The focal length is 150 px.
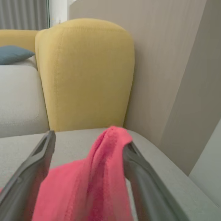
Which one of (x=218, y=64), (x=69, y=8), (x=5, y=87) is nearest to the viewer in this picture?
(x=218, y=64)

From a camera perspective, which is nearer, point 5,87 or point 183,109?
point 183,109

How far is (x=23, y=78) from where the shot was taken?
947 mm

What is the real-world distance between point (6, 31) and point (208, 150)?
113.91 inches

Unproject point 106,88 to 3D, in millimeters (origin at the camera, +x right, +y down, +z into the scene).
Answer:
(-15, -75, 536)

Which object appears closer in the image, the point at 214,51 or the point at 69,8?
the point at 214,51

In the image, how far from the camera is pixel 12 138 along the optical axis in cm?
37.6

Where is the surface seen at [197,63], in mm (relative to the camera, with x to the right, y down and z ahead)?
(216, -117, 431)

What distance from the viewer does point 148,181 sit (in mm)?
70

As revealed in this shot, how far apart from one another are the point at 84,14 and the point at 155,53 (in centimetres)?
84.6

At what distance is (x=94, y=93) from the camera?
522 mm

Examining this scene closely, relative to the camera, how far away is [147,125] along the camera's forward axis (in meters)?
0.563

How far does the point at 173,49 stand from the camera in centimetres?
45.4

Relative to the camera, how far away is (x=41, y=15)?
9.763ft

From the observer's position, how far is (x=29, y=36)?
90.22 inches

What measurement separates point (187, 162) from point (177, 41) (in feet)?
1.460

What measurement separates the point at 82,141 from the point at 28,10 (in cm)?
354.1
